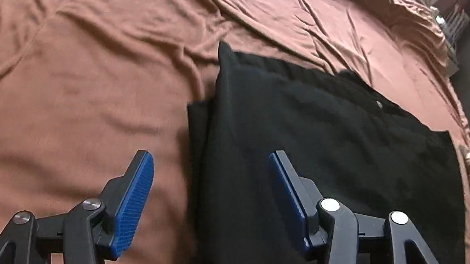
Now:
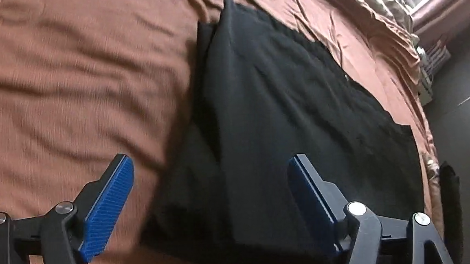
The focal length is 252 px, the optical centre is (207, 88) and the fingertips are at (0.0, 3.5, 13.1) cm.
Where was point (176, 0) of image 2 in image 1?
[157, 70]
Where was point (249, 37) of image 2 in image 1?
[257, 108]
